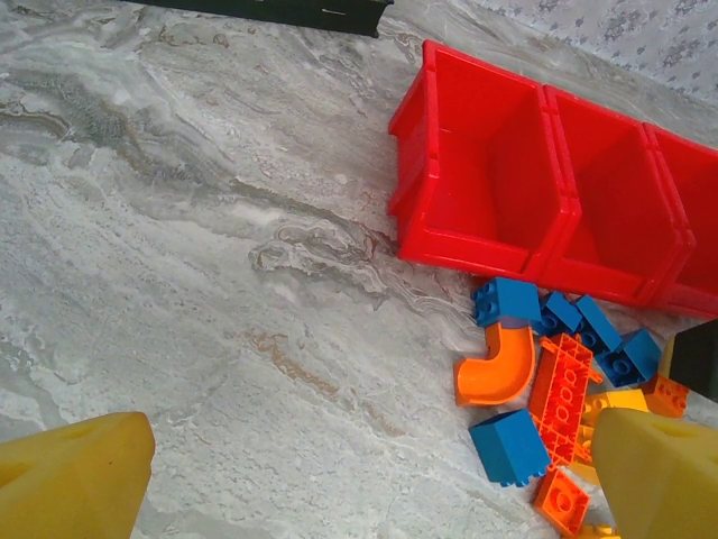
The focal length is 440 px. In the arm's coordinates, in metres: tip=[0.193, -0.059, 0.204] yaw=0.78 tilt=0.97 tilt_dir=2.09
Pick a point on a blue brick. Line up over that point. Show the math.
Blue brick: at (514, 457)
Going straight down, the gripper lands at: (251, 473)
Error right in the picture ≈ 0.163 m
Error up in the picture ≈ 0.011 m
Picture right, in the arm's axes = (cos(yaw), sin(yaw)) = (cos(0.78), sin(0.78)) = (0.711, 0.703)
Picture up, in the arm's axes = (-sin(yaw), cos(yaw)) = (-0.703, 0.711)
Move = error right · picture right + error up · picture up = 0.163 · (0.711, 0.703) + 0.011 · (-0.703, 0.711) = (0.108, 0.122) m
New position = tip + move = (0.193, -0.059) + (0.108, 0.122) = (0.301, 0.063) m
Length of the move = √(0.108² + 0.122²) = 0.163 m
Lined up to begin with (within 0.02 m)? 0.163 ≥ 0.02, so no
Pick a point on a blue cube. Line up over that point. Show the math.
Blue cube: at (632, 365)
Going straight down, the gripper lands at: (251, 473)
Error right in the picture ≈ 0.298 m
Error up in the picture ≈ 0.085 m
Picture right, in the arm's axes = (cos(yaw), sin(yaw)) = (cos(0.78), sin(0.78)) = (0.711, 0.703)
Picture up, in the arm's axes = (-sin(yaw), cos(yaw)) = (-0.703, 0.711)
Move = error right · picture right + error up · picture up = 0.298 · (0.711, 0.703) + 0.085 · (-0.703, 0.711) = (0.152, 0.270) m
New position = tip + move = (0.193, -0.059) + (0.152, 0.270) = (0.345, 0.211) m
Length of the move = √(0.152² + 0.270²) = 0.310 m
Lined up to begin with (within 0.02 m)? 0.310 ≥ 0.02, so no
